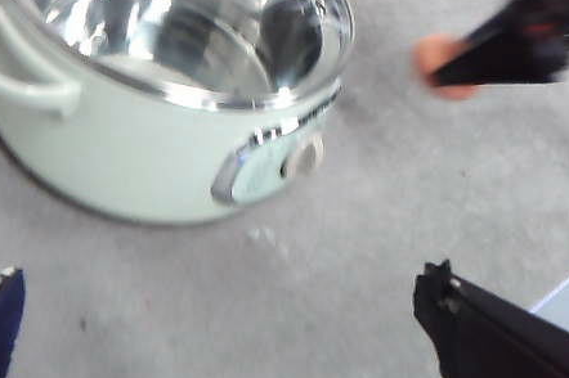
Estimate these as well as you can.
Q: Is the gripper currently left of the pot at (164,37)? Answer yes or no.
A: No.
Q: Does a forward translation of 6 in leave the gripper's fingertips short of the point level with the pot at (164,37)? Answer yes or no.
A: Yes.
